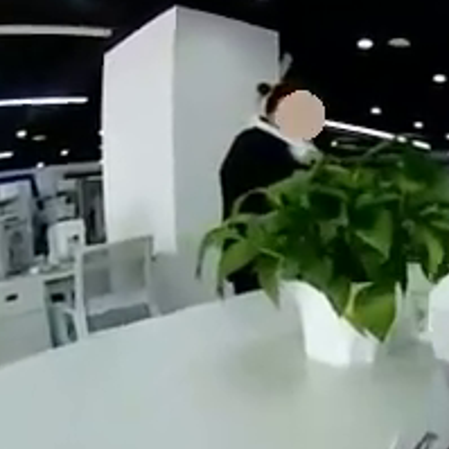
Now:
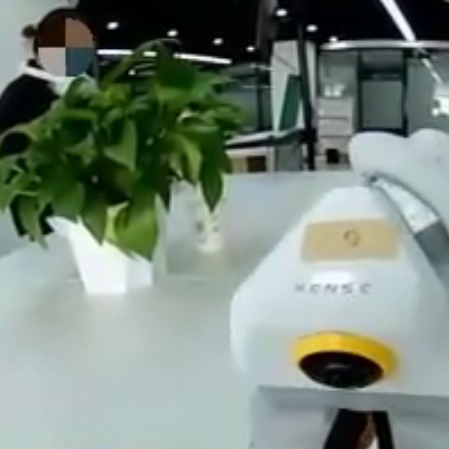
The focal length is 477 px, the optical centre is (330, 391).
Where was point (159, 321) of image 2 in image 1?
[384, 398]
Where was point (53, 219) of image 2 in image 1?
[294, 283]
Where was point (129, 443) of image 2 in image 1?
out of view
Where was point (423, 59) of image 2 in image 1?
out of view
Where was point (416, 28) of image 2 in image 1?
out of view
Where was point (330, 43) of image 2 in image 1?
out of view
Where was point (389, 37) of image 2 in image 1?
out of view
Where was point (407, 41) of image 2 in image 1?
out of view
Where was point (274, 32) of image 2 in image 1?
out of view
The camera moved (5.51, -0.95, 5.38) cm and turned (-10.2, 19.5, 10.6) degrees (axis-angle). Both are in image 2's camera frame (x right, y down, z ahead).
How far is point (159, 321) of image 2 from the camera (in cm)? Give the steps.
Match in image 1: (384, 398)
Lens distortion: too large to triangulate
Estimated depth ≈ 52.5 cm
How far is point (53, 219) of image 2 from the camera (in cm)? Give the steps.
Match in image 1: (294, 283)
Lens distortion: too large to triangulate
Estimated depth ≈ 54.2 cm
